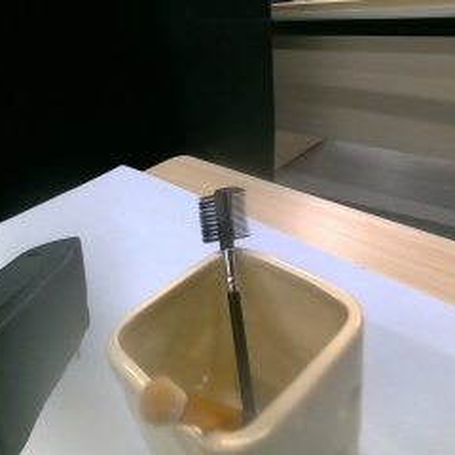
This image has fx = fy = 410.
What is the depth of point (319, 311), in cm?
17.9
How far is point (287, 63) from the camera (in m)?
1.54
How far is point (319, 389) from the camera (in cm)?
13.8
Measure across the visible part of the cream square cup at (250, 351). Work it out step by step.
Physical size ≈ 9.7 cm
Edge pixels: (107, 351), (361, 351)
Size in the image = 361 - 107 = 254 px
